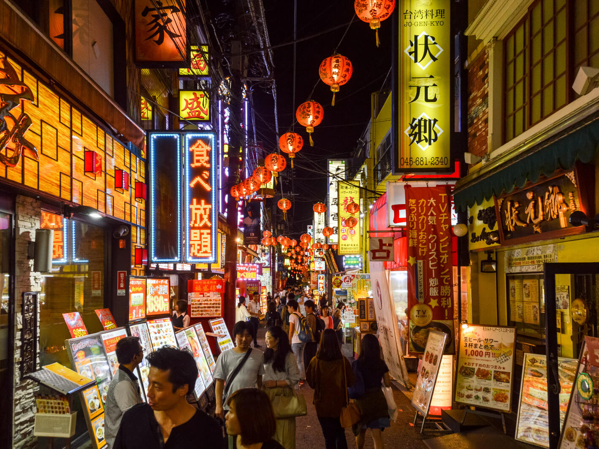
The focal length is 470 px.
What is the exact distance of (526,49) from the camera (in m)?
8.28

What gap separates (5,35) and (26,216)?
2248mm

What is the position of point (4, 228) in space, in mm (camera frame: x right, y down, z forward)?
(-3709, 51, 5768)

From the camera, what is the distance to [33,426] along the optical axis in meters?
6.05

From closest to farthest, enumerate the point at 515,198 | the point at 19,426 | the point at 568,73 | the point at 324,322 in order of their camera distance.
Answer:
the point at 19,426
the point at 568,73
the point at 515,198
the point at 324,322

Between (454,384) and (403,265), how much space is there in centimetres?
741

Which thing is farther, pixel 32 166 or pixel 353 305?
pixel 353 305

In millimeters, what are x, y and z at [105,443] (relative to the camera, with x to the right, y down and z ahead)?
(-2139, 2421, 5095)

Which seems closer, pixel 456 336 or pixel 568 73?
pixel 568 73

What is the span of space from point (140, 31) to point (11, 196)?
6.11 meters

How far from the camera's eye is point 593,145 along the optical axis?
559cm

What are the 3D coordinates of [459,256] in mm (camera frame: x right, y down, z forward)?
(3598, 726, 10518)

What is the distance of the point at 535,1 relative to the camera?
7.87 metres

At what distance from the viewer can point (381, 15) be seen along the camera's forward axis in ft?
23.1

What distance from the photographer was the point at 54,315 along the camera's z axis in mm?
8104

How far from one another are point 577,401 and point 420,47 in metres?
6.93

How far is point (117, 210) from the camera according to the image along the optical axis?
9770 mm

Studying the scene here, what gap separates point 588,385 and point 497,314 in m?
5.53

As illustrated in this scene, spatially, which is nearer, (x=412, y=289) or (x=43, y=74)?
(x=43, y=74)

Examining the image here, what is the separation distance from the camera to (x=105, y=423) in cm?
423

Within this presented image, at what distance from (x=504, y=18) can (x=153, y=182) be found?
27.0ft

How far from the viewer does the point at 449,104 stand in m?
9.22

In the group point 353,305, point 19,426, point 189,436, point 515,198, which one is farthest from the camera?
point 353,305
